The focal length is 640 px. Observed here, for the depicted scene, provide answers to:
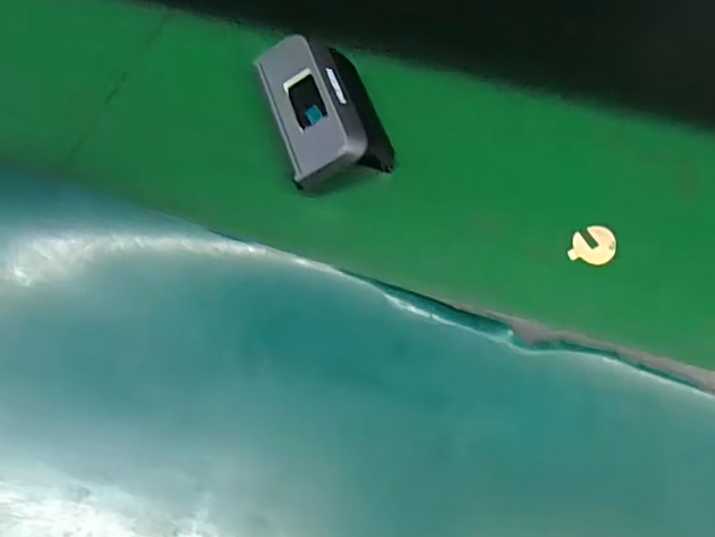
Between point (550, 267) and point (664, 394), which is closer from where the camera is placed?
point (664, 394)

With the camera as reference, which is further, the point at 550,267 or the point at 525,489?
the point at 550,267

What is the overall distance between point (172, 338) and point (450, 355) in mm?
107

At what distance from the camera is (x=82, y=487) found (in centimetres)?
22.5

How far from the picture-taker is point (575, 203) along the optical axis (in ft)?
1.03

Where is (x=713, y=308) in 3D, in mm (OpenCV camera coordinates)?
(161, 18, 290)

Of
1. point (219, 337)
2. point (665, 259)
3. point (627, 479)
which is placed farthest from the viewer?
point (665, 259)

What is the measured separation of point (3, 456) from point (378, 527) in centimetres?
13.7

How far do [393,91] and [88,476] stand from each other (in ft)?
0.72

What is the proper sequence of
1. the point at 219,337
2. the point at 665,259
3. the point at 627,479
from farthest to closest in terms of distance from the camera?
the point at 665,259
the point at 219,337
the point at 627,479

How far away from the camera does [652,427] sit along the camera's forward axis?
0.747ft

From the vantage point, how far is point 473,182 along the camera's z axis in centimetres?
32.1

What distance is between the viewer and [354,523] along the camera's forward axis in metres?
0.22

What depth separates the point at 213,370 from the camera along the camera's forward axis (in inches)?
9.53

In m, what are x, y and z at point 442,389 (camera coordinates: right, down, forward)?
(0.031, 0.045, 0.234)

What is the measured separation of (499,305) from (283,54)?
0.522ft

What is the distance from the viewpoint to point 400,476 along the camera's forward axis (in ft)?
0.74

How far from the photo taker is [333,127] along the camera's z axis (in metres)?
0.28

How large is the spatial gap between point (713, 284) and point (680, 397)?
84 millimetres

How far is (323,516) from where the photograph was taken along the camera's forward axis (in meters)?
0.22

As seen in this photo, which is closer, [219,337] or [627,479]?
[627,479]

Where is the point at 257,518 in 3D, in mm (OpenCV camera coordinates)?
(-34, 86, 219)

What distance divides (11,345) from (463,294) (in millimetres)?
201
